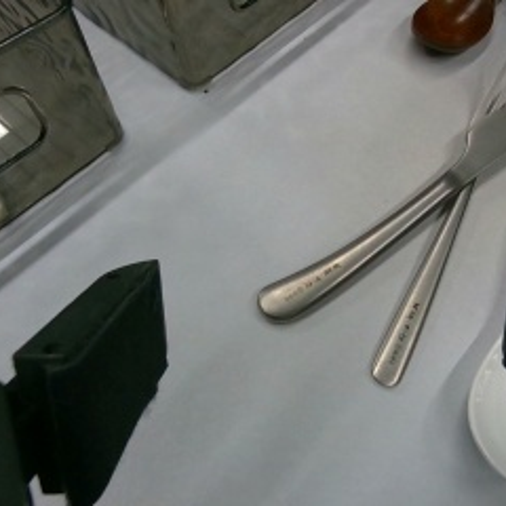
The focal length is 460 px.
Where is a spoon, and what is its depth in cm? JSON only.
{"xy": [450, 22], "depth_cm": 25.6}
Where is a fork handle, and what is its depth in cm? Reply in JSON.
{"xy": [403, 332], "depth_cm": 19.7}
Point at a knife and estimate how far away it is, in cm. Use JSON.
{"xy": [502, 129], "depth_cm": 23.3}
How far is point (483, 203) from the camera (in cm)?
22.8
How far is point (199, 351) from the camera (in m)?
0.192
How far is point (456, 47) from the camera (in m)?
0.257
